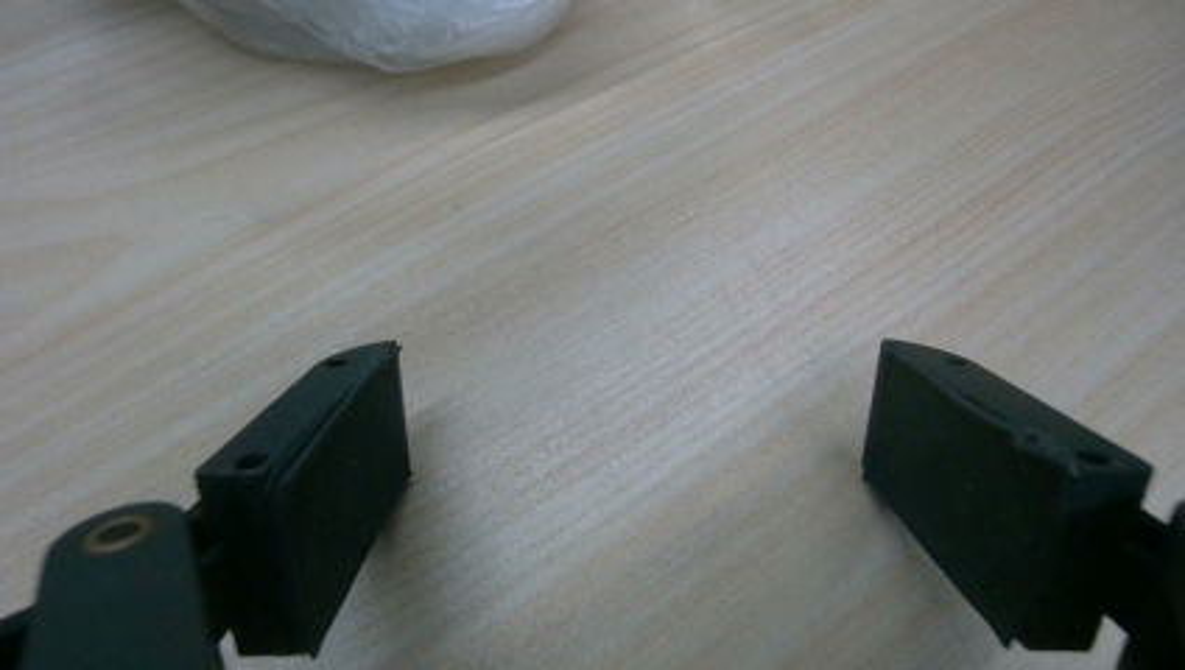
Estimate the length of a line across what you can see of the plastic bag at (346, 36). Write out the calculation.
Actual size ~ 8.0 cm
Endpoints: (227, 36), (543, 36)
Size in pixels = 543 - 227 = 316 px
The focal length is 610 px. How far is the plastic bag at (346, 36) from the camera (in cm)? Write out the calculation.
Depth = focal length * actual size / size in pixels = 610 * 8.0 / 316 = 15.4 cm
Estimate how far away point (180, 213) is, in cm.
13.0
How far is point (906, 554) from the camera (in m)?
0.097
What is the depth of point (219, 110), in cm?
14.4
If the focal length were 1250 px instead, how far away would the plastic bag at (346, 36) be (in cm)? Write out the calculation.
Depth = focal length * actual size / size in pixels = 1250 * 8.0 / 316 = 31.6 cm
